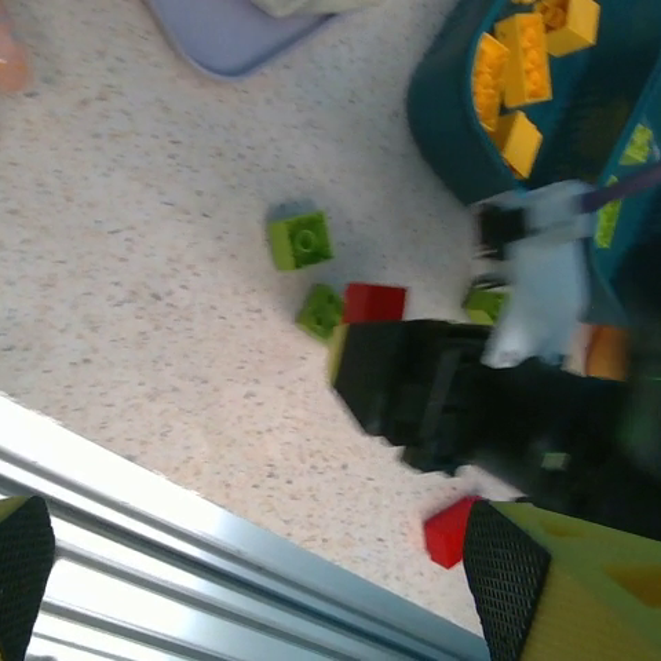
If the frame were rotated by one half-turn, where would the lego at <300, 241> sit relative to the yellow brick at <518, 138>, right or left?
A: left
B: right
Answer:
B
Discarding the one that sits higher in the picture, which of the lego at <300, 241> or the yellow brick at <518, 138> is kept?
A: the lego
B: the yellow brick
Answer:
A
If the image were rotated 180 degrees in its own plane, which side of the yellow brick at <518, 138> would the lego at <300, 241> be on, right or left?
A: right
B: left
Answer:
A
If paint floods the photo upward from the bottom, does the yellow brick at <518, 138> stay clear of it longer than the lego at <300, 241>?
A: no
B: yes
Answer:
B
